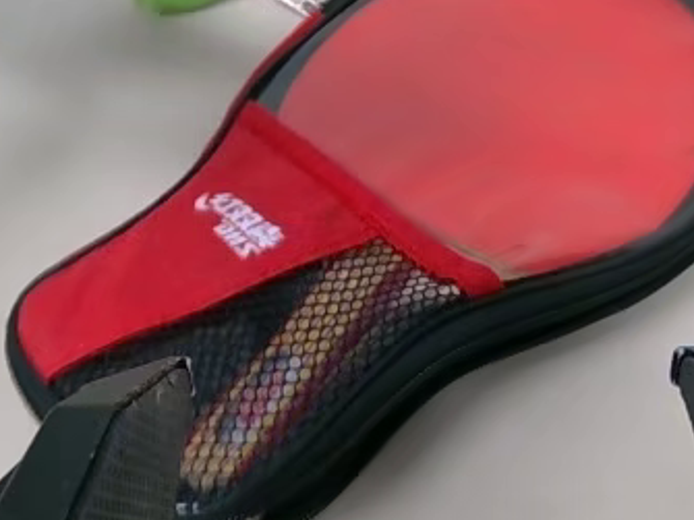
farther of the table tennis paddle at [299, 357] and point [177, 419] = table tennis paddle at [299, 357]
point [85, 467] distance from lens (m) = 0.070
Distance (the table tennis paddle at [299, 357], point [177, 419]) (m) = 0.122
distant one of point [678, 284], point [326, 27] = point [326, 27]
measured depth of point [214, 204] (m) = 0.256
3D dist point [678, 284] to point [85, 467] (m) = 0.199
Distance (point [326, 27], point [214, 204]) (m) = 0.084
